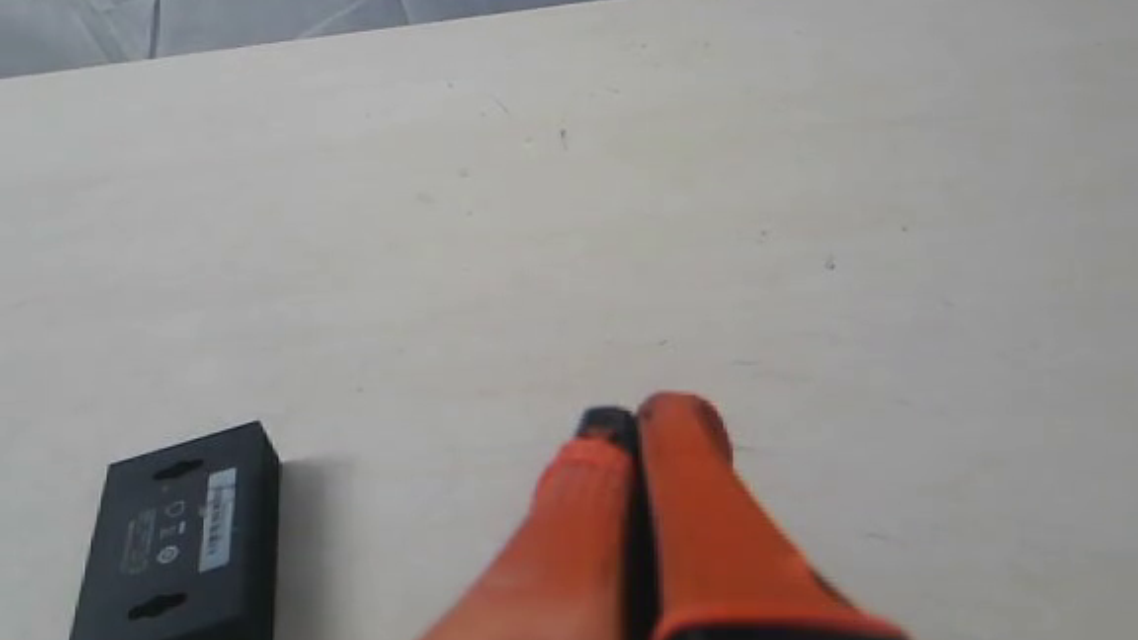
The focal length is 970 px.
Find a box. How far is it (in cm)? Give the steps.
Position in the image: (174, 565)
Endpoints: (85, 565), (275, 572)
Size in pixels = sqrt((275 - 85)^2 + (572 - 565)^2) = 190 px
Actual size: about 5.8 cm
Depth = focal length * actual size / size in pixels = 970 * 5.8 / 190 = 29.6 cm
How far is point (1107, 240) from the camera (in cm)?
39.4
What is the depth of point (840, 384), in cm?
35.3
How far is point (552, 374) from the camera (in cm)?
38.0
